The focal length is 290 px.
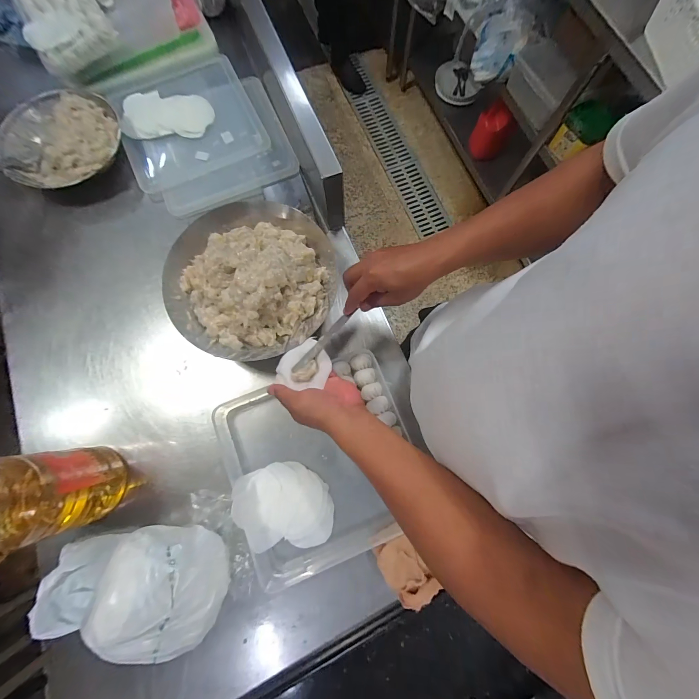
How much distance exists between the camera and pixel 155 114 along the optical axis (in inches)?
26.04

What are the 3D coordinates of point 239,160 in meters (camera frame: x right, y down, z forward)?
(-0.245, -0.420, 0.656)

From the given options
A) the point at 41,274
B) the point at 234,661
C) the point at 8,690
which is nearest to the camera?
the point at 234,661

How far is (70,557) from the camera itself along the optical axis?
1.479 ft

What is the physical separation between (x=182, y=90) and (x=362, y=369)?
0.784 m

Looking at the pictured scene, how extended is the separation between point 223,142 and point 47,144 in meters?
0.341

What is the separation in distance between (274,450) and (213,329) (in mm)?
237

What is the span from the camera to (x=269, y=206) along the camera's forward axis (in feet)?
1.782

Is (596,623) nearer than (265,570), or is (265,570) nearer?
(596,623)

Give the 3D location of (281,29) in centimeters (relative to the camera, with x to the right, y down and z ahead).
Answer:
(-40.9, -193.3, 177.7)

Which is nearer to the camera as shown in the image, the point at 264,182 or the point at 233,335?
the point at 233,335

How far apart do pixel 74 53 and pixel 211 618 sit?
1.089 m

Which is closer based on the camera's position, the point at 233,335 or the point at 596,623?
the point at 596,623

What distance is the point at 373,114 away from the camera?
1722 millimetres

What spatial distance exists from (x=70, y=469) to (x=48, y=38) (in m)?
0.864

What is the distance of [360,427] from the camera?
1.214 feet

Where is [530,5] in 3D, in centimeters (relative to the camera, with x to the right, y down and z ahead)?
(61.6, -117.0, 100.1)

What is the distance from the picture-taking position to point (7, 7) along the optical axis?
0.726m

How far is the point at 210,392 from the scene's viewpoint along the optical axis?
0.543m

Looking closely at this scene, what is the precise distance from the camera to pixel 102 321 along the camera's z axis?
0.569 metres

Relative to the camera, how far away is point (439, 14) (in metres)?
1.265

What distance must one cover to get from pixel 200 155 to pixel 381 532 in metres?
0.846

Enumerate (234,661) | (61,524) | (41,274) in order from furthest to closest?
(41,274) > (234,661) > (61,524)
